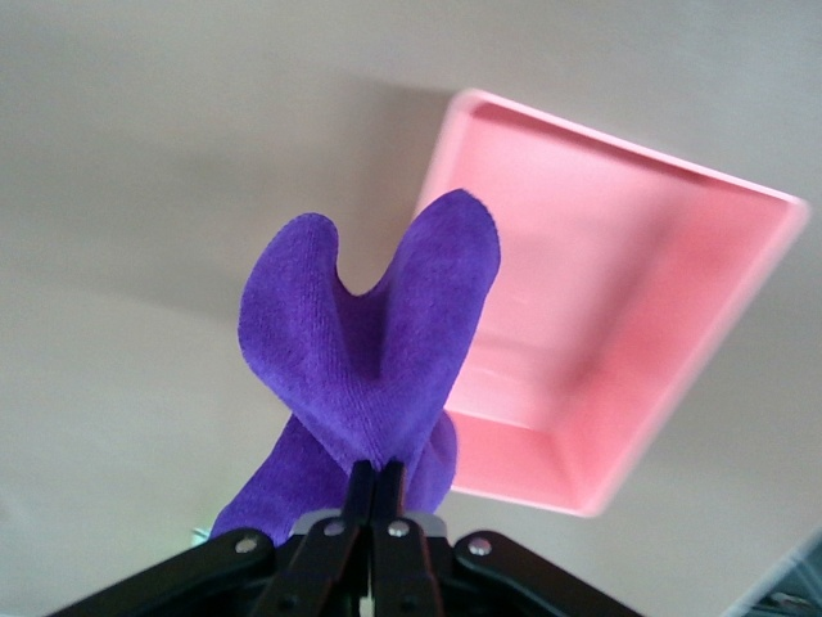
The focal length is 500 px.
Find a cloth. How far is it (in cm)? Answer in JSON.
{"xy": [364, 366], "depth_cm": 16.4}
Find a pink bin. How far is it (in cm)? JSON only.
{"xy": [637, 250], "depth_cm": 44.3}
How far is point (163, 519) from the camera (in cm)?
61.9
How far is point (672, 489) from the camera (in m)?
0.599
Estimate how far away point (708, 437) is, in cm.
55.7
